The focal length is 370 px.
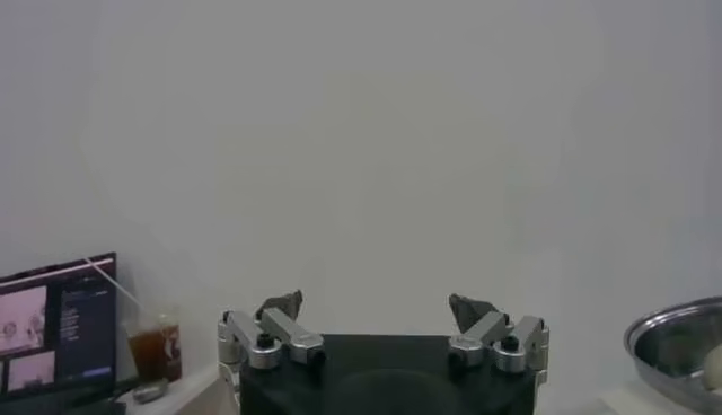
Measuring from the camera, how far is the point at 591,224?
643 millimetres

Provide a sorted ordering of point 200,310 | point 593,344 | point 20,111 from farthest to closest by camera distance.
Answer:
point 20,111 > point 200,310 > point 593,344

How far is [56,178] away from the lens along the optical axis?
2.636 feet

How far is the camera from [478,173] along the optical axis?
2.210ft

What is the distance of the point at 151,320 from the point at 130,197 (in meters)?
0.28

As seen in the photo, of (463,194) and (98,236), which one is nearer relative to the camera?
(463,194)

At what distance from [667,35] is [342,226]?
0.66 metres

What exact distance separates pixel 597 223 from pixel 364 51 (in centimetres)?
52.4

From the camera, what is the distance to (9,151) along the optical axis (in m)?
0.82

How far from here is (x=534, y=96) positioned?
0.66 metres

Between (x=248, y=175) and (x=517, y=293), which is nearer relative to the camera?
(x=517, y=293)

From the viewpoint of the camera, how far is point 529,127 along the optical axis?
66.4 centimetres

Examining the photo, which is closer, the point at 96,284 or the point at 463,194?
the point at 463,194

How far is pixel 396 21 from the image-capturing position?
0.70 metres

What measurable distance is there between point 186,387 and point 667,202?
0.88m

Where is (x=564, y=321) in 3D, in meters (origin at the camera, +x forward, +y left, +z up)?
(0.645, -0.355, -0.189)

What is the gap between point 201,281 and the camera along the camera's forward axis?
74.6 centimetres

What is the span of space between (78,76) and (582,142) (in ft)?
3.38

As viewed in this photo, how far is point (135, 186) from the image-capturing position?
2.539ft

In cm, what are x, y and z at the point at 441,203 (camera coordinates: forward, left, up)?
(68.1, -14.7, 1.8)

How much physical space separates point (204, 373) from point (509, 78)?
77.5 cm

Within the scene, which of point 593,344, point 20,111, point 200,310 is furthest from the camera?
point 20,111

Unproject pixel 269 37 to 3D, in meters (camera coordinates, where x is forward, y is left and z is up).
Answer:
(0.737, 0.183, 0.349)
